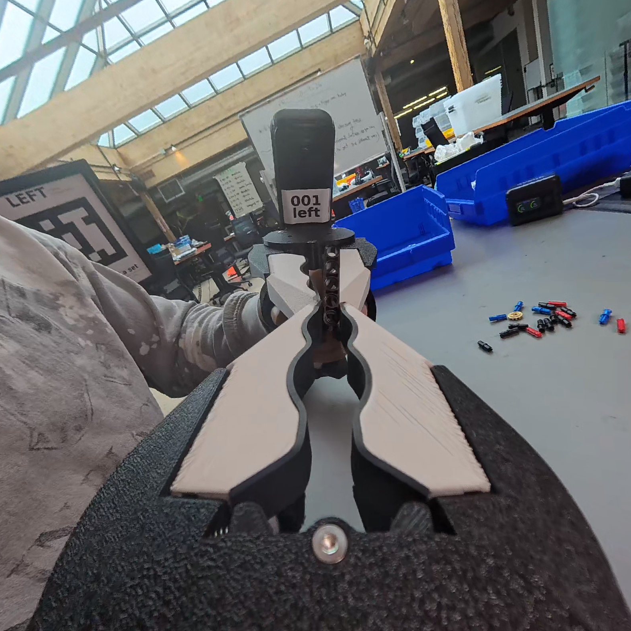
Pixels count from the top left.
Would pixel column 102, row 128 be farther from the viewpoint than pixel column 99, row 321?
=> yes
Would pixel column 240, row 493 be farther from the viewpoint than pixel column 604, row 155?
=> no
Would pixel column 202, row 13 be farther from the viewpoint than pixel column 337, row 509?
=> yes
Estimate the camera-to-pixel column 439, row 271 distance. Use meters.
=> 0.504 m
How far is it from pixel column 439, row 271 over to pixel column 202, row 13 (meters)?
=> 5.927 m
